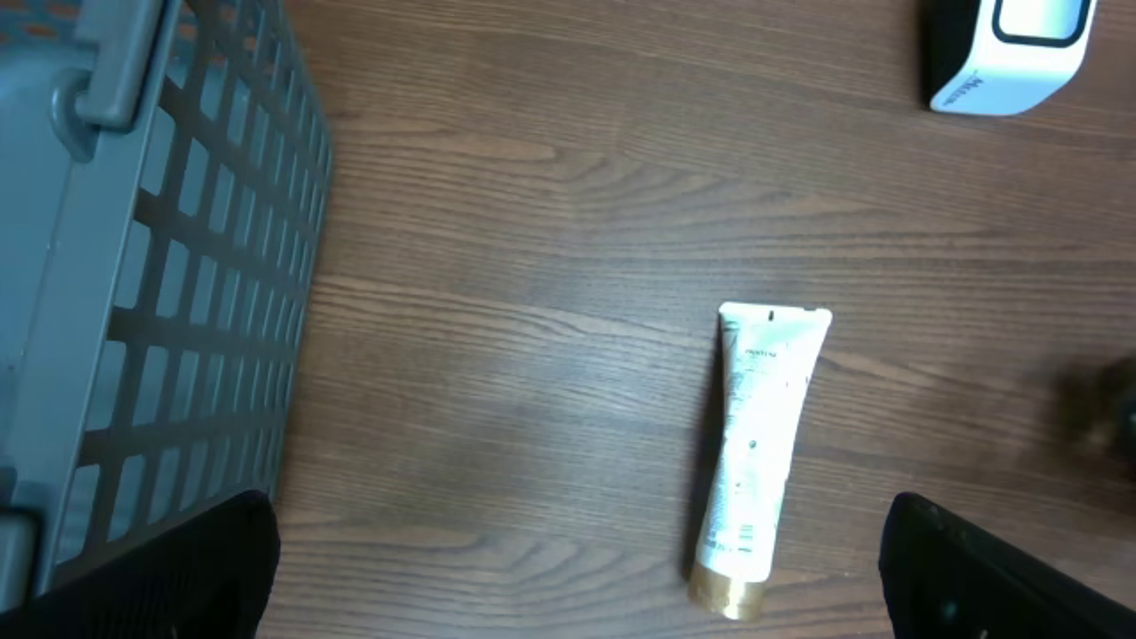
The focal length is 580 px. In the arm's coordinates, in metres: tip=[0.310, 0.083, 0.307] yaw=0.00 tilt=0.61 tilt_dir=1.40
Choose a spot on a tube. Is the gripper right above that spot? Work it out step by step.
Tube: pixel (771, 334)
Where the gripper would land: (517, 431)
Offset right in the picture ≈ 0.173 m
Offset up in the picture ≈ 0.068 m
Picture right, in the arm's axes = (cos(yaw), sin(yaw)) = (cos(0.00), sin(0.00)) = (1.000, 0.000)
Picture up, in the arm's axes = (-sin(yaw), cos(yaw)) = (0.000, 1.000)
Move = offset right · picture right + offset up · picture up = 0.173 · (1.000, 0.000) + 0.068 · (0.000, 1.000) = (0.173, 0.068) m
Goal = tip + move = (0.310, 0.083) + (0.173, 0.068) = (0.483, 0.151) m
Length of the move = √(0.173² + 0.068²) = 0.186 m
Lined up (within 0.02 m)? 0.186 ≥ 0.02, so no
